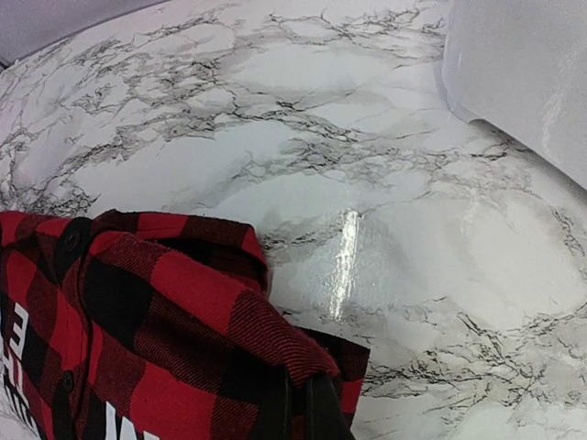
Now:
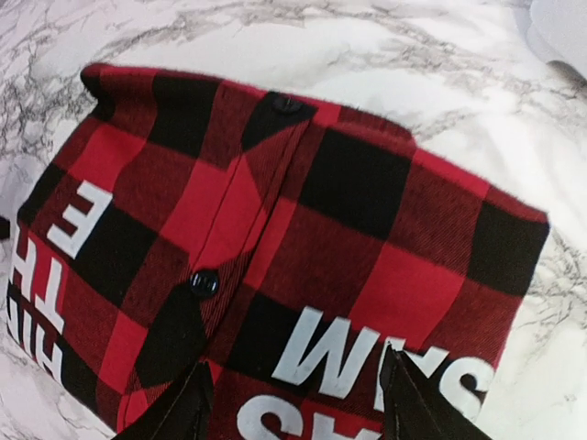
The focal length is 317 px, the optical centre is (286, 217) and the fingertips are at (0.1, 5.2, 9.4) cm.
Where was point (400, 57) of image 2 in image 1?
[299, 158]
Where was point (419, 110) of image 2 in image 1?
[314, 215]
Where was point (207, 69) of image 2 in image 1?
[136, 191]
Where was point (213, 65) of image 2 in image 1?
[141, 186]
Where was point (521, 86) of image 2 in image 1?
[433, 161]
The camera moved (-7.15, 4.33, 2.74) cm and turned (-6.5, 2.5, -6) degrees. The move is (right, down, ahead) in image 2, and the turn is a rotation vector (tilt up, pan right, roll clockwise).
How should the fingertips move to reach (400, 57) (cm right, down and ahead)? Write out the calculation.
In image 1: (299, 158)
Lens distortion: too large to triangulate
Estimated depth ≈ 18.5 cm
Right of the camera ≈ 7.7 cm
Down from the camera ≈ -10.8 cm
From the fingertips = (right, down, depth) − fingertips = (7.7, -10.8, 18.5) − (0.1, 5.2, 9.4) = (7.6, -16.0, 9.1) cm
Between the fingers? no
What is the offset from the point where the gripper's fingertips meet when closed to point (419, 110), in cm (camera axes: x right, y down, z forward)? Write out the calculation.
In image 1: (314, 215)
Lens distortion: too large to triangulate
Estimated depth ≈ 17.6 cm
Right of the camera ≈ 8.2 cm
Down from the camera ≈ -6.6 cm
From the fingertips = (right, down, depth) − fingertips = (8.2, -6.6, 17.6) − (0.1, 5.2, 9.4) = (8.1, -11.8, 8.2) cm
Between the fingers? no
